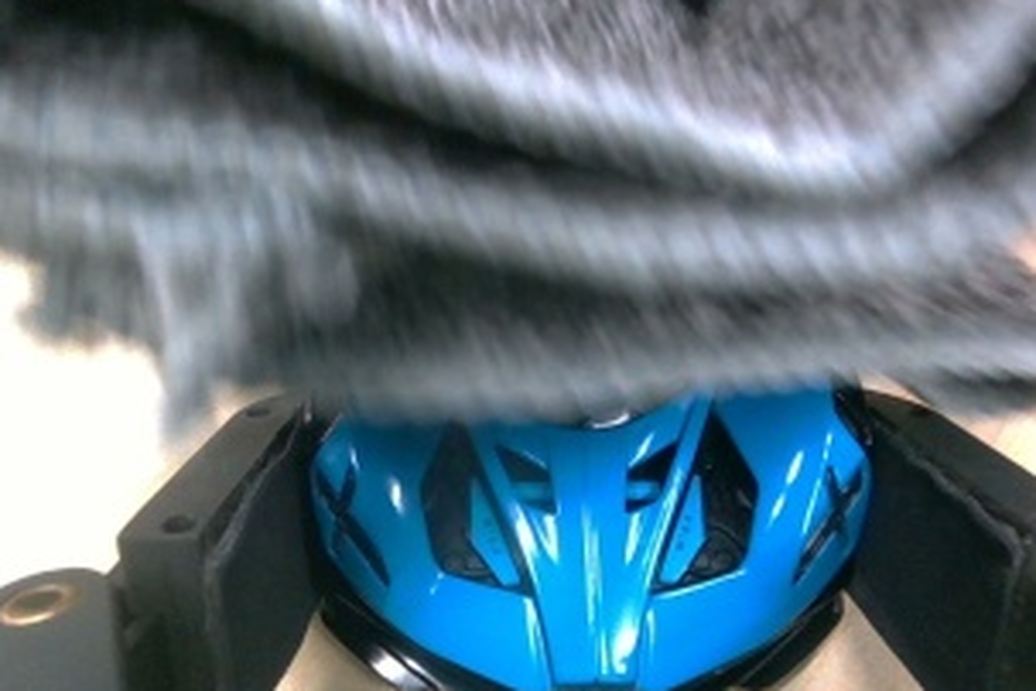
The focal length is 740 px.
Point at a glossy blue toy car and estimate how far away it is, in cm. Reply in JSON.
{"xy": [589, 569], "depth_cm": 7.7}
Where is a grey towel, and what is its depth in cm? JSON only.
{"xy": [429, 196], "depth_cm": 5.1}
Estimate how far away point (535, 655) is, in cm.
7.6
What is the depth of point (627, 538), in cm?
7.8
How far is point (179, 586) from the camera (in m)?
0.062
